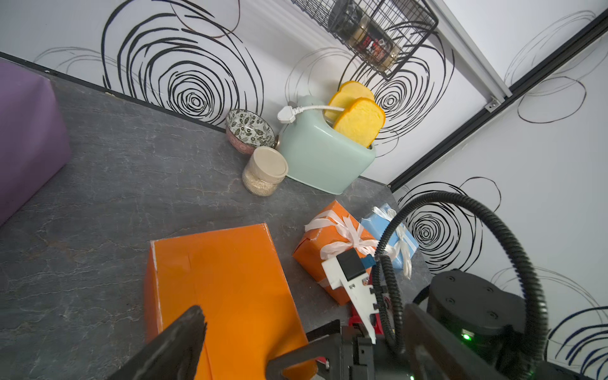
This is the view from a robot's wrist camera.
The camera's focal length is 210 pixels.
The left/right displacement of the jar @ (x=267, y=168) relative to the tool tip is 3 inches to the left.
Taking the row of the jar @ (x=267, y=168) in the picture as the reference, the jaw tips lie below it.
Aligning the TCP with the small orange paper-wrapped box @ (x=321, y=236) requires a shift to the right.
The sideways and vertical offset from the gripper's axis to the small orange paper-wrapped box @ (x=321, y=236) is 1 inch to the right and 6 inches down.
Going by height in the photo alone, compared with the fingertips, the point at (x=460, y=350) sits lower.
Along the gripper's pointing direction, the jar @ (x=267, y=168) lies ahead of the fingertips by 13 inches.
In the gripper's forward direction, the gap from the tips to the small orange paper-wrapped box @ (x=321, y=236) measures 10 inches.
